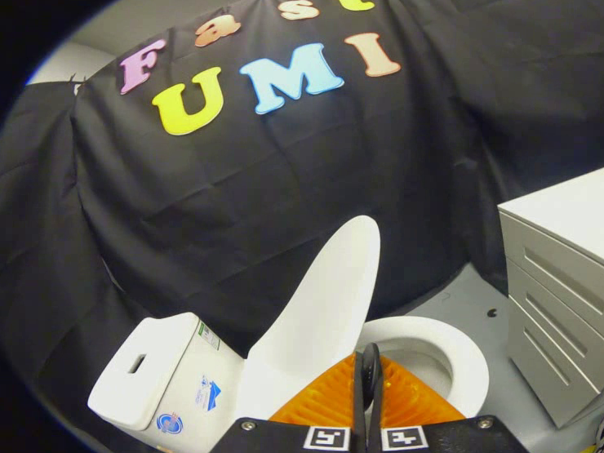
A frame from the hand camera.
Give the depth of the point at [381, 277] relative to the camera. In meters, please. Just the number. 1.086
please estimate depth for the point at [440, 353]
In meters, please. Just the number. 0.339
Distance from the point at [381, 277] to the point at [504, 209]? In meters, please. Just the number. 0.761
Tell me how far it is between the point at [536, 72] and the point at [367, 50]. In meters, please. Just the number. 0.684
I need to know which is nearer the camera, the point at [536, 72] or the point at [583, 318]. point at [583, 318]
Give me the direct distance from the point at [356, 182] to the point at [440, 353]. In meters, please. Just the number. 0.785
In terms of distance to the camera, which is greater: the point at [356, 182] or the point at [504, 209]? point at [356, 182]
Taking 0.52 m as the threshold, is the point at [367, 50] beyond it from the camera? yep
